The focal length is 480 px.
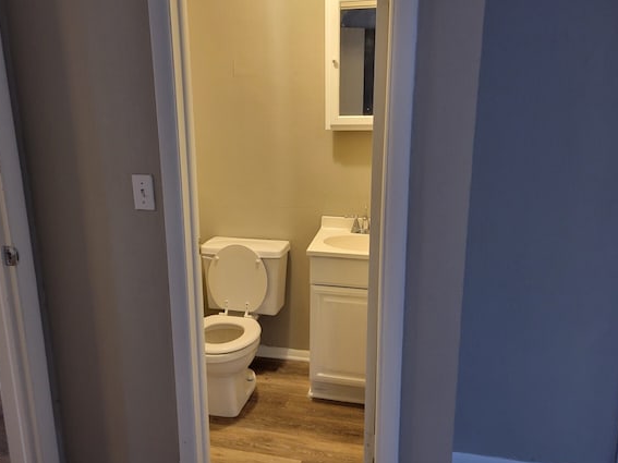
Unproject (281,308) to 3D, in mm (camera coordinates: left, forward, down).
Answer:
(152, 2643, 429)

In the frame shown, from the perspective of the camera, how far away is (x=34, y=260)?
4.71ft

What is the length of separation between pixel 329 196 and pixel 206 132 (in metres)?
0.75

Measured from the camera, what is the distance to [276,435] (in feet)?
6.85

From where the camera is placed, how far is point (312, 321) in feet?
7.33

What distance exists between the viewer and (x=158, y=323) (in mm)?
1415

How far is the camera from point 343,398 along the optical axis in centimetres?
233

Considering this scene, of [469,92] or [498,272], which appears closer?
[469,92]

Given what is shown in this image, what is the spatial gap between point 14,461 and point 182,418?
1.93 feet

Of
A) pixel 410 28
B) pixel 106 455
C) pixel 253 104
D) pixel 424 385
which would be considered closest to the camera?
pixel 410 28

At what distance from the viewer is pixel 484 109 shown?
154 centimetres

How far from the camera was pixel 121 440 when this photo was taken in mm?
1534

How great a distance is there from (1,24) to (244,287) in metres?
1.52

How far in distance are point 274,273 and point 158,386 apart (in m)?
1.06

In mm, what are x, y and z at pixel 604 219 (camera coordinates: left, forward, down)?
(-942, 1544, -38)

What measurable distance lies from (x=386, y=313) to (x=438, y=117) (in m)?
0.50

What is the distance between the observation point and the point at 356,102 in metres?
2.33

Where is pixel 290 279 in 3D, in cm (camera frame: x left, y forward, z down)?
(10, 262, 26)

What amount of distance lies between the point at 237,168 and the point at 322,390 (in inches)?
48.5

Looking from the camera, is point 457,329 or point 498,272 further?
point 498,272

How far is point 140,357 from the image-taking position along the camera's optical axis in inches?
57.3

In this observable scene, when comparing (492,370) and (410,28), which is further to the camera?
(492,370)

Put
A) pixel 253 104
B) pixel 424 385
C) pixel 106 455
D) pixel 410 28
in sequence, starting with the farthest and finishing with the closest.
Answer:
pixel 253 104, pixel 106 455, pixel 424 385, pixel 410 28
